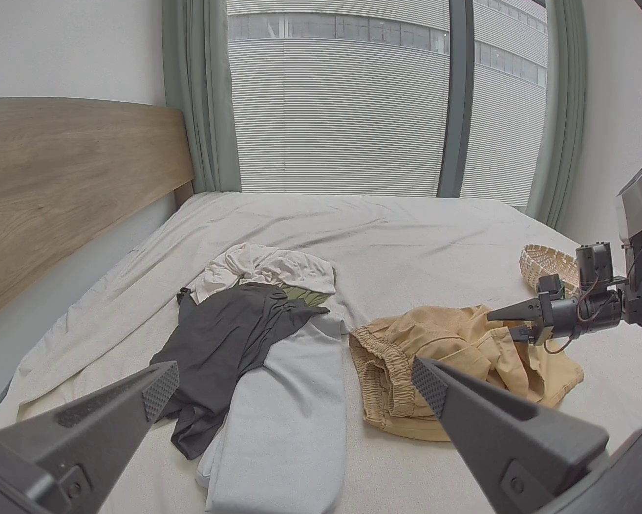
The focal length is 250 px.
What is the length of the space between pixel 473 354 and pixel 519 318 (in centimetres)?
15.9

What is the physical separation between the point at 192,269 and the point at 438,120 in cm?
163.8

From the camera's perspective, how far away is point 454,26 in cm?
113.4

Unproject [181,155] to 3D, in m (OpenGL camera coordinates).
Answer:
(-0.698, 0.510, -1.096)

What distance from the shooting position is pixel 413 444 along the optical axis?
293 mm

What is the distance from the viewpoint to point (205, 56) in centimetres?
94.1

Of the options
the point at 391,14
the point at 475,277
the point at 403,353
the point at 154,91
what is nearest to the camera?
the point at 403,353

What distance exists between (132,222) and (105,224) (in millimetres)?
199

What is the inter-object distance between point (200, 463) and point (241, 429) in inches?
2.54

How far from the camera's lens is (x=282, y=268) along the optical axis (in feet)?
1.98

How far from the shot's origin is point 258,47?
110.7 centimetres

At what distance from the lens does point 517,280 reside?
0.66m

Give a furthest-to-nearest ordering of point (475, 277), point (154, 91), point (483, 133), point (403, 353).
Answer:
point (483, 133), point (154, 91), point (475, 277), point (403, 353)

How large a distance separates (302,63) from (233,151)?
63.7 cm

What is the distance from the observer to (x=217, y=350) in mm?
367

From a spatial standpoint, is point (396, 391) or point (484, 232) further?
point (484, 232)

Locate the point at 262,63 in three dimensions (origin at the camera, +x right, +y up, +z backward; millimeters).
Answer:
(-303, 1070, -1151)

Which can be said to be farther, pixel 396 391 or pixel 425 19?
pixel 425 19

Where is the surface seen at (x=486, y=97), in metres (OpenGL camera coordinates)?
(1.086, 0.983, -1.296)

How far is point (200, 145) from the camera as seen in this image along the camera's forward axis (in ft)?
3.85

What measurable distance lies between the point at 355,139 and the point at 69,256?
4.785ft

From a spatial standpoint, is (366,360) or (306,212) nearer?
(366,360)

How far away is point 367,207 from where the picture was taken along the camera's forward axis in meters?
1.20
